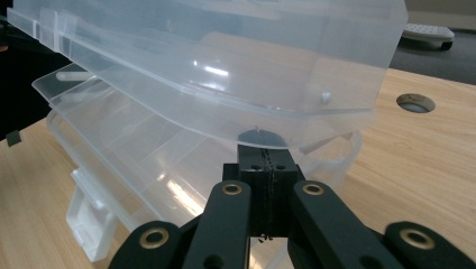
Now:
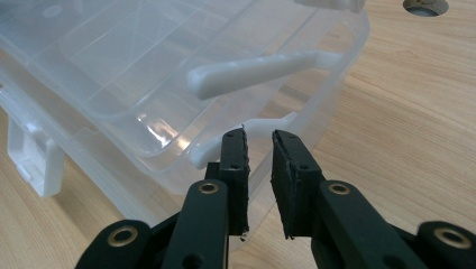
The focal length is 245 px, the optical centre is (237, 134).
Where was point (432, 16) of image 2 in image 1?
[422, 112]
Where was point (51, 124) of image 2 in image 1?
[113, 202]
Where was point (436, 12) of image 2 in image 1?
[425, 108]
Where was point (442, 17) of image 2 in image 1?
[431, 114]
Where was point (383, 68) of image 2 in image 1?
[382, 157]
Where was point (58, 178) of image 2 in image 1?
[107, 245]
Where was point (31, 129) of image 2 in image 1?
[100, 205]
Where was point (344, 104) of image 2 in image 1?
[348, 189]
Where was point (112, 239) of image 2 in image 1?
on the gripper
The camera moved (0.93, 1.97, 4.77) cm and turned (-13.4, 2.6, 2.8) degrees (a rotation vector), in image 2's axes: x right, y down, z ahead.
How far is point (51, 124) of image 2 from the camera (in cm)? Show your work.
In image 1: (113, 202)
Lens distortion: small
Corrected for the turn = (113, 202) rotated by (13.4, -2.6, -2.8) degrees = (106, 150)
Shift in x = 106 - 51 = 55 px
Pixels from centre = 106 - 237 = -131 px
Depth = (focal length * move right - pixels from centre * move ahead) / shift = (245 * 0.93 - (-131) * 4.77) / 55 = (227.85 - (-624.87)) / 55 = 852.72 / 55 = 15.5 cm
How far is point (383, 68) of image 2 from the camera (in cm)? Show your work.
In image 1: (382, 157)
Lens distortion: small
Corrected for the turn = (382, 157) rotated by (13.4, -2.6, -2.8) degrees = (368, 93)
Shift in y = 93 - 68 = 25 px
Pixels from centre = 93 - 134 = -41 px
Depth = (focal length * move down - pixels from centre * move ahead) / shift = (245 * 1.97 - (-41) * 4.77) / 25 = (482.65 - (-195.57)) / 25 = 678.22 / 25 = 27.1 cm
